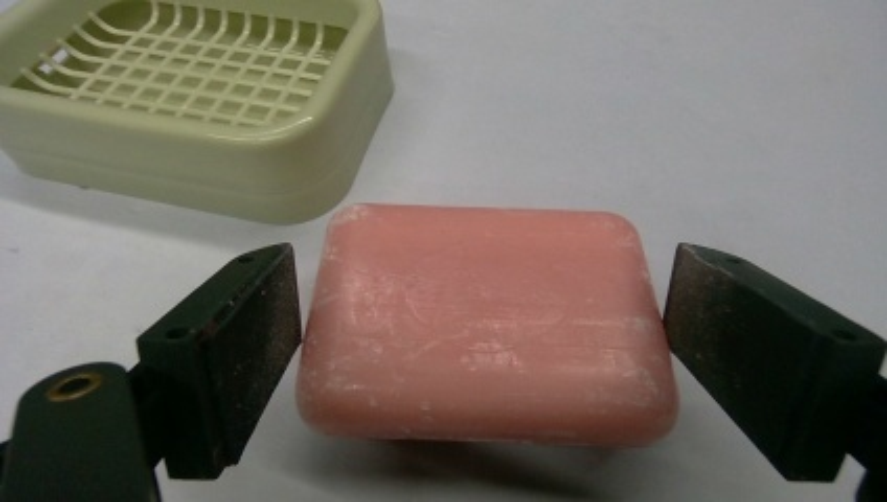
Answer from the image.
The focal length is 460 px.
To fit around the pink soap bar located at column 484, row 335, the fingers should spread 44mm.
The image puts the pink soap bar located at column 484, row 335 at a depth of 80mm.
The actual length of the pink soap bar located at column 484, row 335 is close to 64mm.
